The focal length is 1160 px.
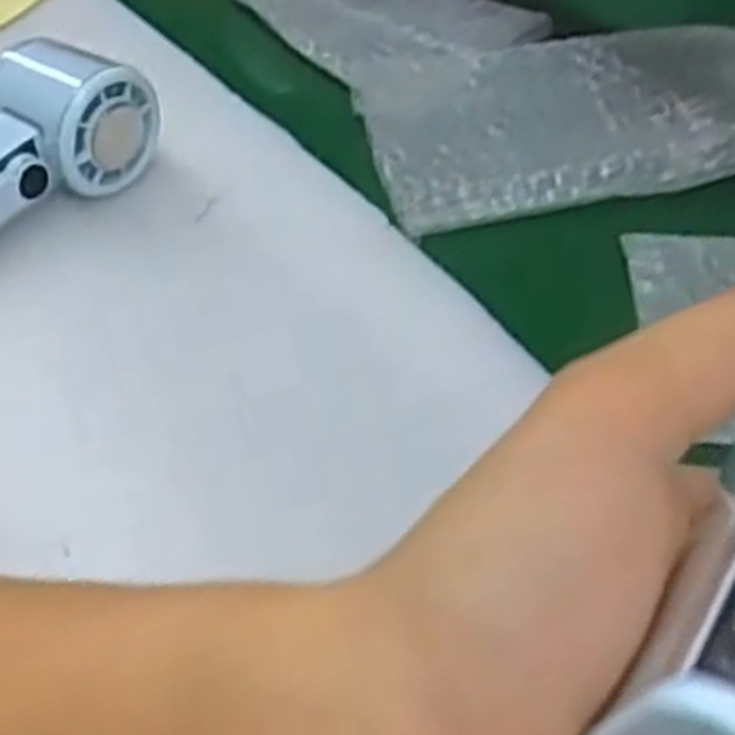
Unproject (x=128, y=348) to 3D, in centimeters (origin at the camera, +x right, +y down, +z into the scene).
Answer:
(-10.1, -0.8, 48.9)

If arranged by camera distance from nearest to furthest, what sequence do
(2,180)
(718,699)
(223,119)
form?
(718,699) < (2,180) < (223,119)

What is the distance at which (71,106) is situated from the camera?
1.607ft

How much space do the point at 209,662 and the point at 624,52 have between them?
0.469 meters

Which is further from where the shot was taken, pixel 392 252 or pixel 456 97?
pixel 456 97

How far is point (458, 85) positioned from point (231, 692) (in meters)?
0.442

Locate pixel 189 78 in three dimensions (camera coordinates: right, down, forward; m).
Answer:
(-0.092, -0.150, 0.595)

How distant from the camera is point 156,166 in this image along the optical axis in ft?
1.760

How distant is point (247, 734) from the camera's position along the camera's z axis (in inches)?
6.85

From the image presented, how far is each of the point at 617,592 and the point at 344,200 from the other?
1.194 ft

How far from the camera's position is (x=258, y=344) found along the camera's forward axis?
49.3 cm

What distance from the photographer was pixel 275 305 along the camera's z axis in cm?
49.8

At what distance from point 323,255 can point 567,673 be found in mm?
346

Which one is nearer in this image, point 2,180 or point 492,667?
point 492,667

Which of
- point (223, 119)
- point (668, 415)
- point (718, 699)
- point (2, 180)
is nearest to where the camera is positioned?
point (718, 699)

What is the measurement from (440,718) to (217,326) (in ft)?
1.134

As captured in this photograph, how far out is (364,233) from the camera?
1.633ft

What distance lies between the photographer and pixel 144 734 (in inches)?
7.17

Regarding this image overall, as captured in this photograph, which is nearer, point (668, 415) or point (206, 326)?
point (668, 415)

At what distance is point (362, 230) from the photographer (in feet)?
1.639

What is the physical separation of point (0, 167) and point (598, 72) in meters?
0.289

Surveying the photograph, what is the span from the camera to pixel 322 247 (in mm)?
500

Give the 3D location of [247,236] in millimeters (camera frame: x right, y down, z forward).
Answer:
(-53, -58, 510)
